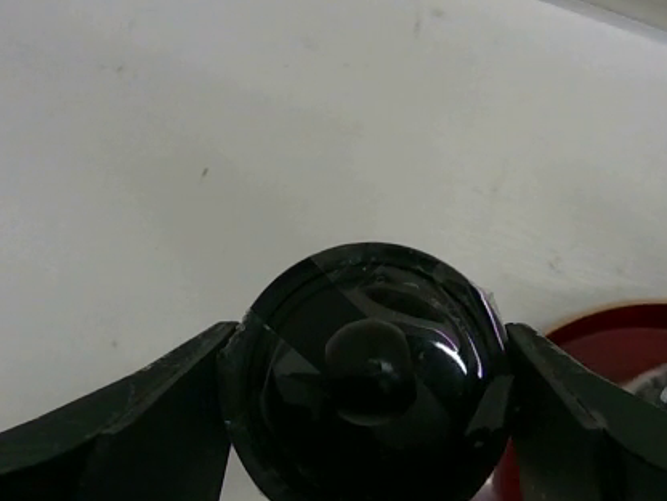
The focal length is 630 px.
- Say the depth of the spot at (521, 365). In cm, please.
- The z-distance from the camera to the spot at (521, 365) is 12.3 centimetres.
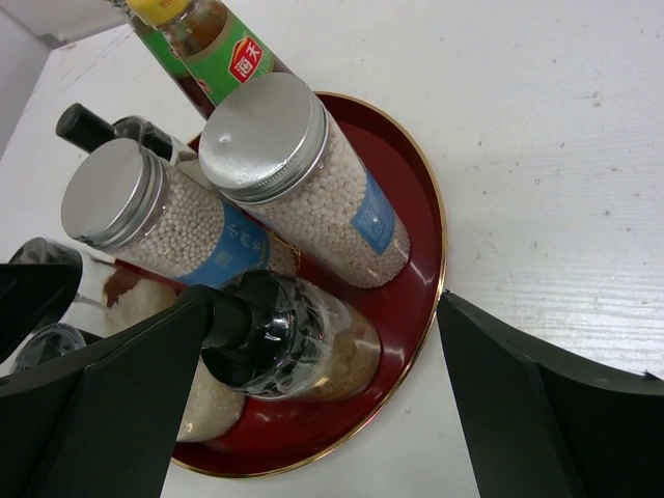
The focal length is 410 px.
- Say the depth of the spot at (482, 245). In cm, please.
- The z-distance from the camera to the spot at (482, 245) is 26.8 centimetres.
